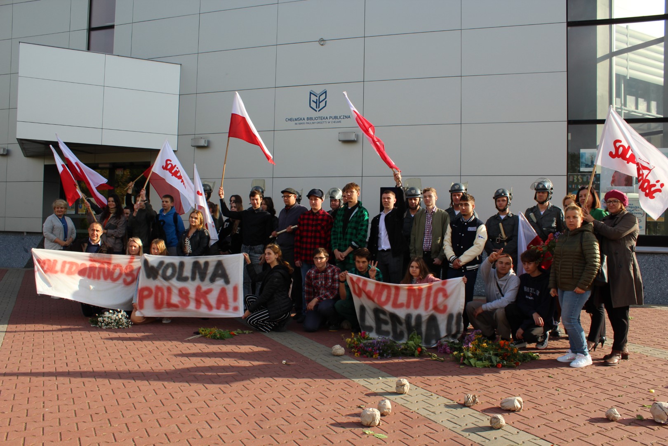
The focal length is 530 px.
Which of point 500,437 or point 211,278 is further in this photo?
point 211,278

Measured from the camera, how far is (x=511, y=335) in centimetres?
698

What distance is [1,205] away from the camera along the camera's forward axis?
1614 cm

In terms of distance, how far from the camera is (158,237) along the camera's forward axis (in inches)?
395

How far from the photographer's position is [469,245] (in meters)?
7.70

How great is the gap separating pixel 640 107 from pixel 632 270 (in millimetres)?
6801

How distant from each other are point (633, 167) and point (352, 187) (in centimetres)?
399

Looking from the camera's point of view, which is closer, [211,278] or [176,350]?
[176,350]

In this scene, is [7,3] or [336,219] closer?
[336,219]

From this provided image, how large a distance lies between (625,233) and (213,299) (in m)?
5.74

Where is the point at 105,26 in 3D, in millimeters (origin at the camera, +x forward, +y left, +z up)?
(15477, 6638, 5702)

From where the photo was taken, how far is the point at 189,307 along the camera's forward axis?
27.0 ft

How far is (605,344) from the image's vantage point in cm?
726

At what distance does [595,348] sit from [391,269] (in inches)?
119

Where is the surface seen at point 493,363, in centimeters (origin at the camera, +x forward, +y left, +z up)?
(601, -180, -158)

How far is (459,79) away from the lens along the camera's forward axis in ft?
39.3

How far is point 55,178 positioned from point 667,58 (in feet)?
53.4

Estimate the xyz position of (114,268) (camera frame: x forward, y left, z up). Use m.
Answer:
(8.55, 3.52, -0.73)

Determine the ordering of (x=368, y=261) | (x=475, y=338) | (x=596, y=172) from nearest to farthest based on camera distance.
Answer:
(x=475, y=338) → (x=368, y=261) → (x=596, y=172)

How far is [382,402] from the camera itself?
14.5 ft

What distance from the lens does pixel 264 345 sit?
6965 mm

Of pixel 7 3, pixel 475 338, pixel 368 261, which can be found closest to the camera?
pixel 475 338

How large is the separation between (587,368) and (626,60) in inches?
327
